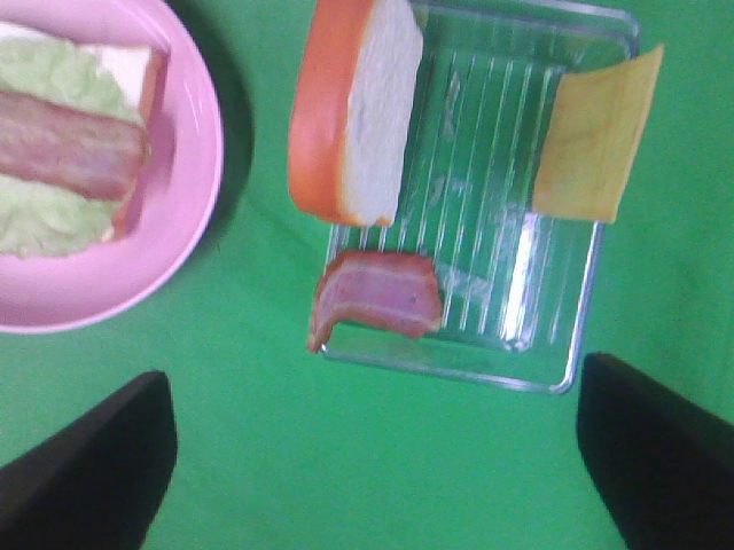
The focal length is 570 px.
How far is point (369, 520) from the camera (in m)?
0.35
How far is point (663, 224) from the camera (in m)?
0.34
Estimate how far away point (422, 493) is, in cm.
35.3
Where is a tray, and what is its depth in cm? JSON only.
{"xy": [513, 266], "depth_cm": 33.6}
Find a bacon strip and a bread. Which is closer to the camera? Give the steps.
Bacon strip: at (85, 154), depth ≈ 29.7 cm
Bread: at (352, 105), depth ≈ 19.5 cm
Comparison: 19.5 < 29.7
Answer: bread
